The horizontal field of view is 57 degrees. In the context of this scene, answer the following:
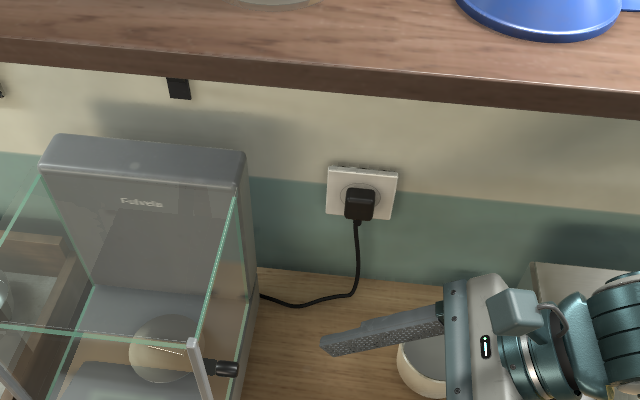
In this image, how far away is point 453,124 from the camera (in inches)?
25.22

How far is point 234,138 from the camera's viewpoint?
0.692 meters

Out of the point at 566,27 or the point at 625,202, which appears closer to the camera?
the point at 566,27

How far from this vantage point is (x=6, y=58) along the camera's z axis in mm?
379

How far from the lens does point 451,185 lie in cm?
71.3

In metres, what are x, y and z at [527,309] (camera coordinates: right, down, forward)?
(0.126, 0.066, 0.356)

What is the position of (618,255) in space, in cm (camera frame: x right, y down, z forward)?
(39.6, 7.4, 78.1)

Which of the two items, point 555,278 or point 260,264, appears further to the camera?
point 260,264

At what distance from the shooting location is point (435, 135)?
0.655 m

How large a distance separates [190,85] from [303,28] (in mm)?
290

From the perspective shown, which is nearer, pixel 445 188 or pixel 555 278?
pixel 555 278

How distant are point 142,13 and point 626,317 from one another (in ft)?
1.205

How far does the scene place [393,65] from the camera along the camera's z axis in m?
0.357

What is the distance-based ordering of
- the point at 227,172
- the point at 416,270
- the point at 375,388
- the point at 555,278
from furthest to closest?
the point at 416,270, the point at 375,388, the point at 555,278, the point at 227,172

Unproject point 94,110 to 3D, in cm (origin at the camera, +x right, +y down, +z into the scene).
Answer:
(-26.1, -10.4, 68.2)

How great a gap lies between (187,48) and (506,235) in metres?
0.544

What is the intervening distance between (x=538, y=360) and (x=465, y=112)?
307 millimetres

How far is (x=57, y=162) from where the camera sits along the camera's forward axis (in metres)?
0.597

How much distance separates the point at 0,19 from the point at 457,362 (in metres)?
0.391

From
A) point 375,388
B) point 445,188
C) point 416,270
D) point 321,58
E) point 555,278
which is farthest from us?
point 416,270

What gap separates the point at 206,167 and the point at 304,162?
0.486 feet

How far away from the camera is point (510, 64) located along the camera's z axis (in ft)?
1.186

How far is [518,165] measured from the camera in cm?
67.7
